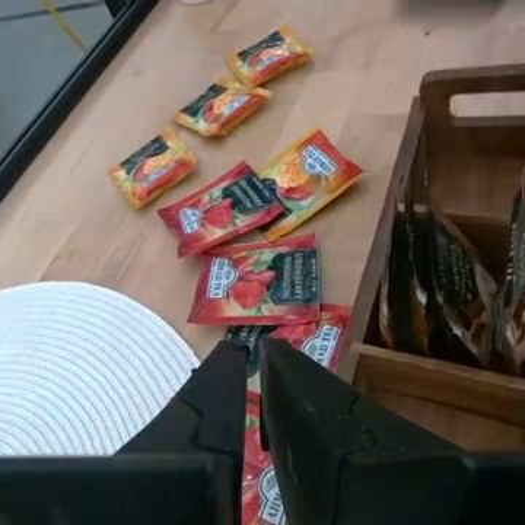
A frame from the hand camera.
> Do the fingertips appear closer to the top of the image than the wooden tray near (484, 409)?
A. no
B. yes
B.
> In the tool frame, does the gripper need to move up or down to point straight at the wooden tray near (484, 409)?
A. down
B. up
A.
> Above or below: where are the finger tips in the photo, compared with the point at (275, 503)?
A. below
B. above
B.
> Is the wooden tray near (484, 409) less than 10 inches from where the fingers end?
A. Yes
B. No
A.
